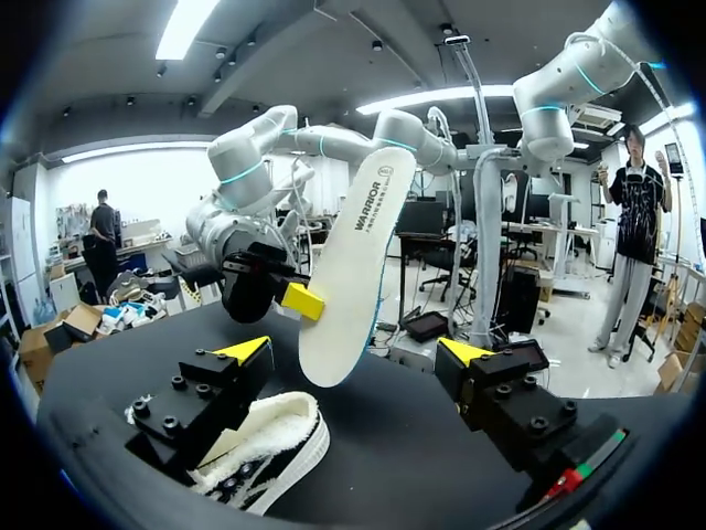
In this photo, of the point at column 408, row 375 and the point at column 320, row 447, the one closer to the camera is the point at column 320, row 447.
Comparing how far the point at column 327, row 409 and the point at column 191, row 197 are from the camera, the farther is the point at column 191, row 197.
Between the point at column 287, row 283 and the point at column 535, row 325, the one lying at greater depth is the point at column 535, row 325.
The depth of the point at column 425, row 410 is 23cm.
The point at column 408, row 375 and the point at column 287, row 283 are 22cm apart.
The real-world distance between the point at column 425, row 410 and the point at column 535, row 325 is approximately 220cm.
